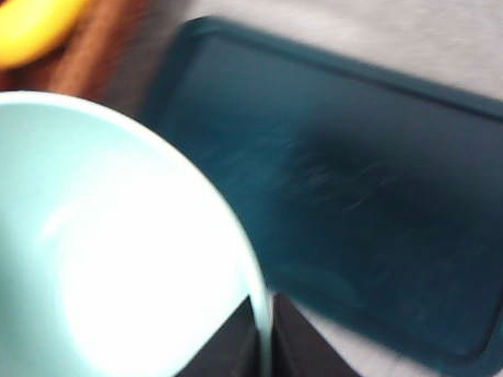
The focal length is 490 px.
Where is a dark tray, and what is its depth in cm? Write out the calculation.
Location: (397, 199)
Endpoints: (300, 299), (385, 70)
Size in the image = √((385 − 300)² + (299 − 70)²) = 244 px
Actual size ≈ 15.3 cm
Distance = focal length × actual size / size in the image = 490 × 15.3 / 244 = 30.7 cm
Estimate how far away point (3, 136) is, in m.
0.14
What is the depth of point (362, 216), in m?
0.30
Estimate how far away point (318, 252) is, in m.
0.30
